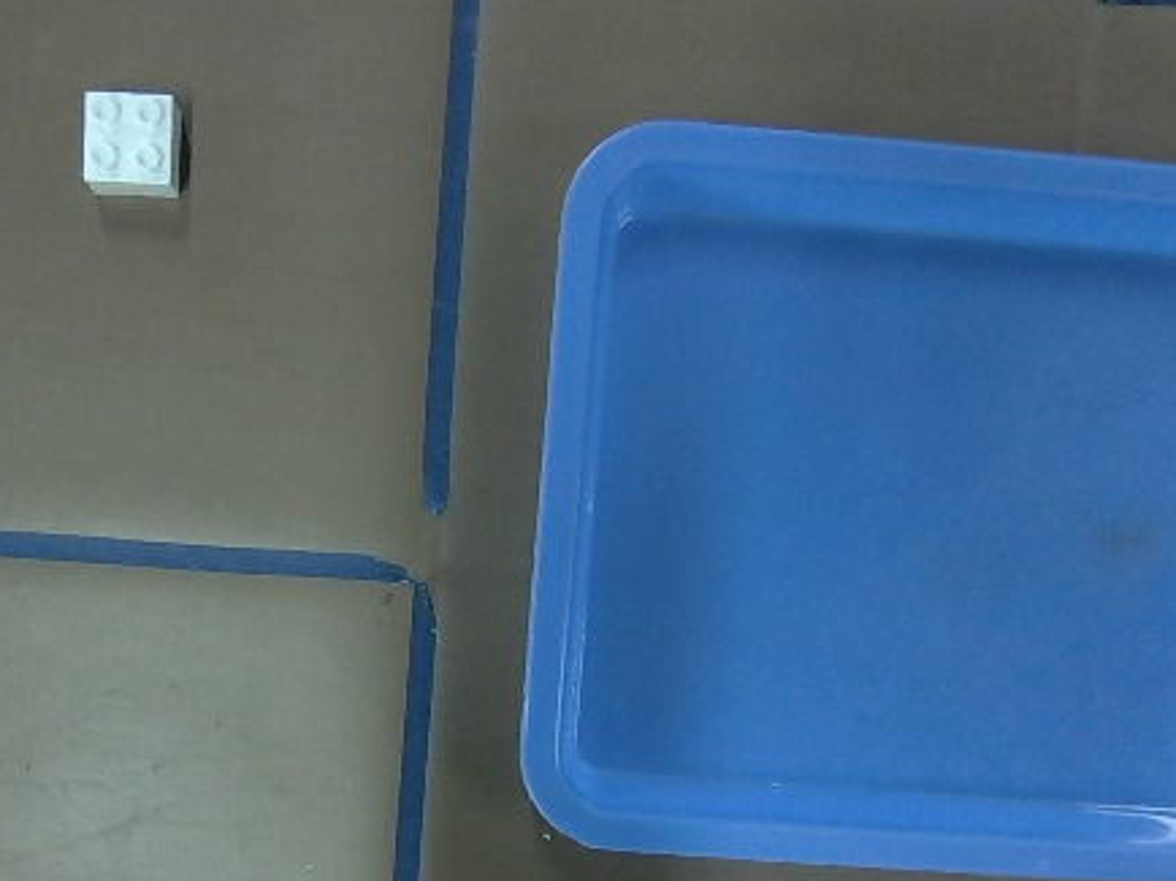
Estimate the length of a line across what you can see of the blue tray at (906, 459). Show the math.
True size ≈ 26.1 cm
Opposite edges: (892, 865), (940, 148)
Size in the image = sqrt((940 - 892)^2 + (865 - 148)^2) = 719 px
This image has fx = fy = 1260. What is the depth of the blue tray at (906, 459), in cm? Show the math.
Depth = focal length * true size / size in the image = 1260 * 26.1 / 719 = 45.7 cm
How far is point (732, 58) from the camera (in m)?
0.476
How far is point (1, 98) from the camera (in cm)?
47.2
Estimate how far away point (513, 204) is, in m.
0.479
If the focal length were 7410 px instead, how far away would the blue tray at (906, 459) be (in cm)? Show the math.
Depth = focal length * true size / size in the image = 7410 * 26.1 / 719 = 269.0 cm
